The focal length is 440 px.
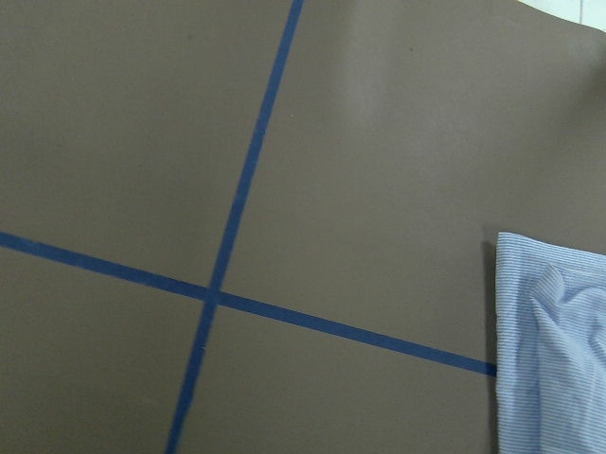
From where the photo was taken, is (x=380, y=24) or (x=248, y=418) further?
(x=380, y=24)

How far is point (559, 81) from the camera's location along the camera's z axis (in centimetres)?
47.8

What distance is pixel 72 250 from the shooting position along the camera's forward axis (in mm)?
327

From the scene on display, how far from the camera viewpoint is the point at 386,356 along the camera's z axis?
355mm

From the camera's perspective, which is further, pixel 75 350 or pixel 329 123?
pixel 329 123

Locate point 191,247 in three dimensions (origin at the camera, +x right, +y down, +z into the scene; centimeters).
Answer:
(-8.8, 1.4, 34.6)

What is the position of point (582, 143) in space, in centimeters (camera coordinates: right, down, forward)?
(29.3, -9.1, 46.1)

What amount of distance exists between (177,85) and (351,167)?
168mm

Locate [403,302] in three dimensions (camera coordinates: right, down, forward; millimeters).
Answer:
(84, 61, 370)

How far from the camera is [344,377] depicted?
343 mm

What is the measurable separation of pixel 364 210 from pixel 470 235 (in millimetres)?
102

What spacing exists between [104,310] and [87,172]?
10.9 centimetres

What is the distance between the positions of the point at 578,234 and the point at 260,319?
1.047 ft

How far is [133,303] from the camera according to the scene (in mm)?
326

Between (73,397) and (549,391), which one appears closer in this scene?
(73,397)

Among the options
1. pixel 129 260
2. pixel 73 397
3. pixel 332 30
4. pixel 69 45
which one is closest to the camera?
pixel 73 397

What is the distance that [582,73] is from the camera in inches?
19.26

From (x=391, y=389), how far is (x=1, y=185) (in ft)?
1.101

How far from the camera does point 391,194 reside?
15.60 inches

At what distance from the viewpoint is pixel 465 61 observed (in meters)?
0.458

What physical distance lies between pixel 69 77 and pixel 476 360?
0.413 meters

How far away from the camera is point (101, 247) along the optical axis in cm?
33.2

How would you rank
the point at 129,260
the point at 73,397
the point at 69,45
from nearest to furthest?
1. the point at 73,397
2. the point at 129,260
3. the point at 69,45
